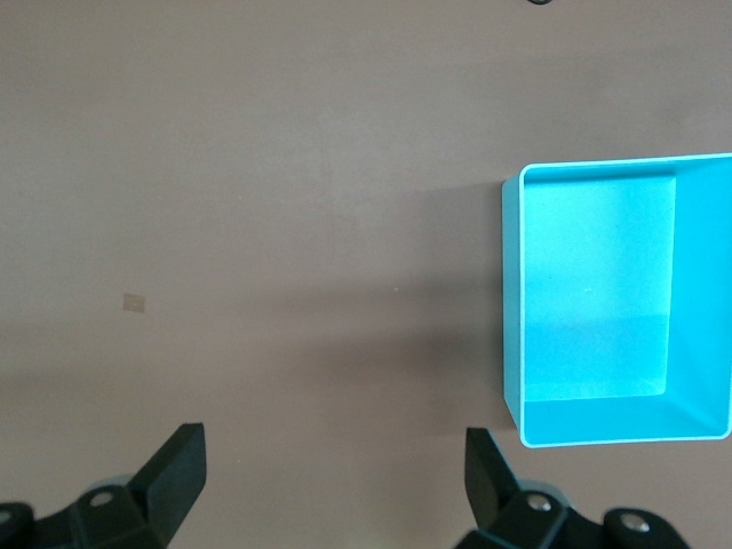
camera depth of point (435,504) (cm): 62.8
est. distance point (551,379) to point (554,199) (cm): 24.0
viewer distance to point (605,23) (cm): 53.2
camera depth of point (173,289) (cm): 58.9
point (676,85) z distance from camera (cm): 54.1
3D dist point (605,23) to point (676,85) (cm): 11.7
